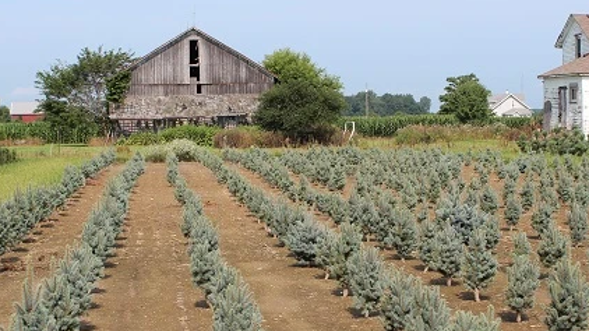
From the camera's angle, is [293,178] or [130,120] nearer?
[293,178]

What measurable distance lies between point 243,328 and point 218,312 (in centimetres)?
45

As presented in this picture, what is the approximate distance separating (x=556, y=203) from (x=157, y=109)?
49734mm

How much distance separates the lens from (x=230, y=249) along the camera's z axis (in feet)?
75.3

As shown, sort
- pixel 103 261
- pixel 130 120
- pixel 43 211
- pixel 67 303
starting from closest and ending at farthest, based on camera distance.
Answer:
pixel 67 303 < pixel 103 261 < pixel 43 211 < pixel 130 120

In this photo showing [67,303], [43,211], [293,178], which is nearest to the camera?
[67,303]

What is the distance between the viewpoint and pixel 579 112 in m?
53.8

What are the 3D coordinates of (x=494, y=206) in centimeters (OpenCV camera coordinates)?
(537, 109, 2732)

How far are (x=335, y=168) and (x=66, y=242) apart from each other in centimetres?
1674

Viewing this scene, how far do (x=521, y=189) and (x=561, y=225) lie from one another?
17.5 ft

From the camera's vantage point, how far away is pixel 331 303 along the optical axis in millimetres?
16619

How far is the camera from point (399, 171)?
125 ft

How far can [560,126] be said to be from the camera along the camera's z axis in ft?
173

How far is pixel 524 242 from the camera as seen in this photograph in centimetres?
1876

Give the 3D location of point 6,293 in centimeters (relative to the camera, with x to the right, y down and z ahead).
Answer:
(-504, 224, 1747)

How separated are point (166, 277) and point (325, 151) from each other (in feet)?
105

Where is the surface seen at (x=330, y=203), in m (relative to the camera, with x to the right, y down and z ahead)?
(0.99, 1.05, 28.15)

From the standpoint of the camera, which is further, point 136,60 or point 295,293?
point 136,60

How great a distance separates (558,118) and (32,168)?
28908 mm

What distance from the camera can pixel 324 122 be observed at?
63682 mm

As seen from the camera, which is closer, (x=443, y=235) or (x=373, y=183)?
(x=443, y=235)

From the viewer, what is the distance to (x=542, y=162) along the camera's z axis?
122 ft

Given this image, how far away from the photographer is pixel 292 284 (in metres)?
18.5
